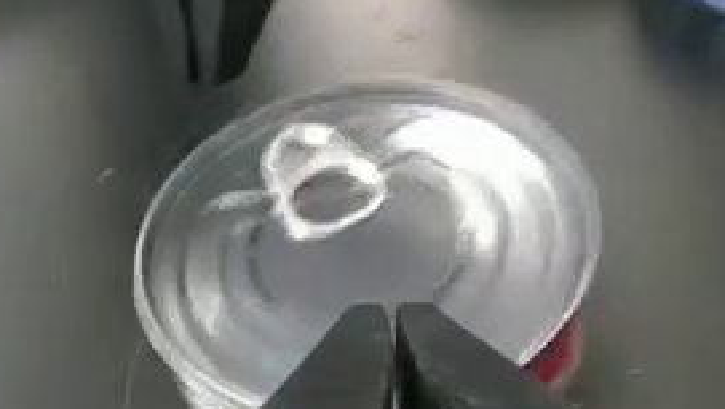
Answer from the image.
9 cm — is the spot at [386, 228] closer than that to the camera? No.
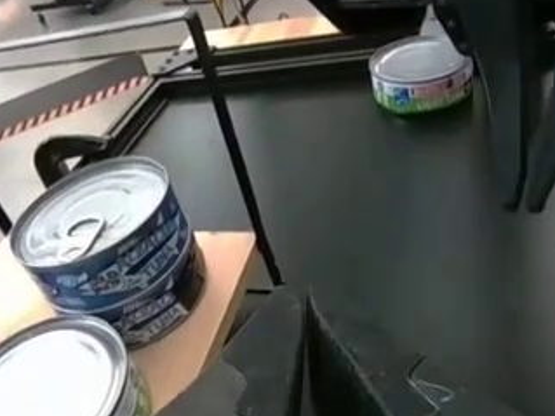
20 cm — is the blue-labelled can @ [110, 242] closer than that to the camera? No.
